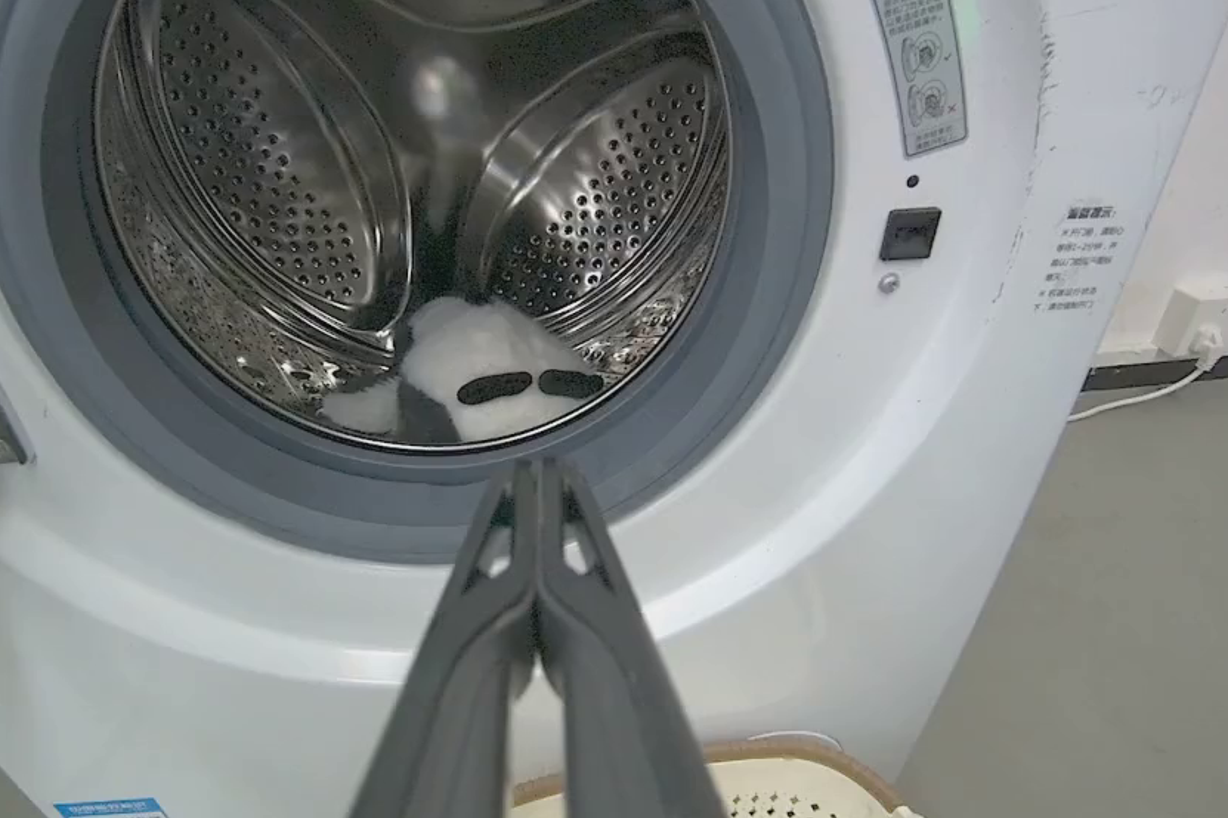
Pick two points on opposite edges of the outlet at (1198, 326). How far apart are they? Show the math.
Physical size ≈ 11.6 cm
Edges: (1183, 357), (1223, 277)
Apparent size = √((1223 - 1183)² + (357 - 277)²) = 89 px
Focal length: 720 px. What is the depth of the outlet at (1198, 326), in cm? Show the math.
Depth = focal length · physical size / apparent size = 720 · 11.6 / 89 = 93.8 cm
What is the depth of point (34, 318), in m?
0.291
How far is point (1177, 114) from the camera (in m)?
0.257
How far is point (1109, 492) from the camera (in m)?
0.844
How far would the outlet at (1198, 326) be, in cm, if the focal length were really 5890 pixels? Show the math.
Depth = focal length · physical size / apparent size = 5890 · 11.6 / 89 = 767.7 cm
